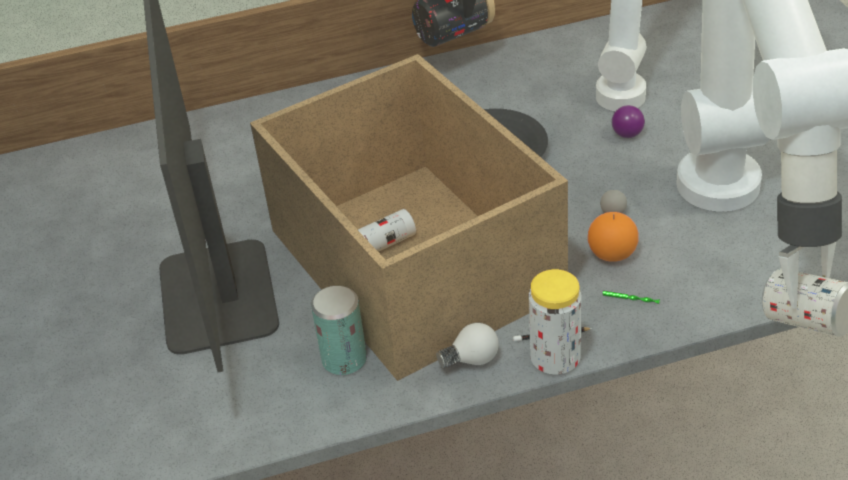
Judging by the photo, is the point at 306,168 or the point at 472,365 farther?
the point at 306,168

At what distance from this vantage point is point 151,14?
5.400 feet

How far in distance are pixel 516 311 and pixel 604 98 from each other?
54.1 centimetres

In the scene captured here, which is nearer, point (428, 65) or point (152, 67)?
point (152, 67)

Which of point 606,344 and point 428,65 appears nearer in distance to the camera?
point 606,344

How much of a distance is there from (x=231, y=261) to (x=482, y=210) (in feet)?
1.337

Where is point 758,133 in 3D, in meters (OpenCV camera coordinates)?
(0.512, -0.163, 1.887)

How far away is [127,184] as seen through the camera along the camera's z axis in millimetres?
2138

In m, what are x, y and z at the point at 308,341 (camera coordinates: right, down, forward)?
(-0.171, 0.150, 1.825)

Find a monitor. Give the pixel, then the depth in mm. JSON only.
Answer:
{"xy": [199, 225], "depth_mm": 1743}

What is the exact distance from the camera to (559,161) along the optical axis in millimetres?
2096

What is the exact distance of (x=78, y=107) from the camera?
7.270ft

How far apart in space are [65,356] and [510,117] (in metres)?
0.856

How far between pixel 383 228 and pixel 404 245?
0.170ft

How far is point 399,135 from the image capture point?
2035 mm

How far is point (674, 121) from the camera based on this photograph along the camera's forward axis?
2154 millimetres

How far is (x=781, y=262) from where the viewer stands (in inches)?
63.78

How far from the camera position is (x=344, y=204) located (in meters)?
2.049
